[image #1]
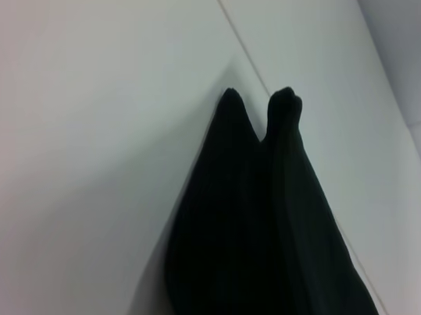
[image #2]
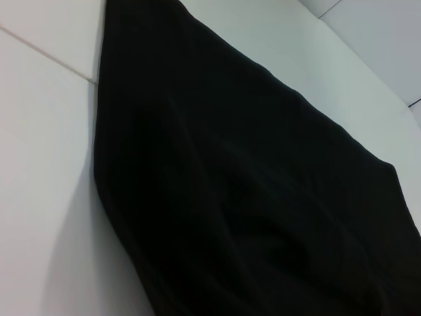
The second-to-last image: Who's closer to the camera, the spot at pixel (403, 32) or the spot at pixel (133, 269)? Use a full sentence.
Between the spot at pixel (403, 32) and the spot at pixel (133, 269), the one more in the foreground is the spot at pixel (133, 269).
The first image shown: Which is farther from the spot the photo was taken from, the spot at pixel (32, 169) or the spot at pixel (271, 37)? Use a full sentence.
For the spot at pixel (32, 169) versus the spot at pixel (271, 37), the deeper object is the spot at pixel (271, 37).
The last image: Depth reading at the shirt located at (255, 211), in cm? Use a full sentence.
From where the picture was taken, the shirt located at (255, 211) is about 34.4 cm away.
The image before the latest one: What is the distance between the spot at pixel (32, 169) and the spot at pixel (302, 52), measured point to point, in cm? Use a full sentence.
The real-world distance between the spot at pixel (32, 169) and the spot at pixel (302, 52) is approximately 35.5 cm.
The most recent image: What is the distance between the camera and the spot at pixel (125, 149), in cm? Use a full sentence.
The distance between the lens and the spot at pixel (125, 149) is 28.1 cm.
